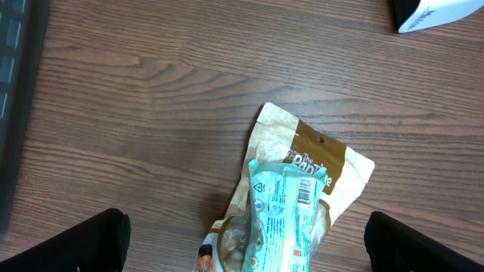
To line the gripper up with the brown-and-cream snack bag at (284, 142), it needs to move 45 mm to the right.
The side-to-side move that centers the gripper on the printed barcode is 62 mm to the right.
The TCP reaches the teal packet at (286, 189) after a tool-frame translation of 43 mm to the right, 82 mm down and 125 mm forward.
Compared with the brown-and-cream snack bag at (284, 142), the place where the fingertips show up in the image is lower.
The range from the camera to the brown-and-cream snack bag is 262 mm.
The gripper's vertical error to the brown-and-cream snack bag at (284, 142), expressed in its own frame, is 48 mm down.
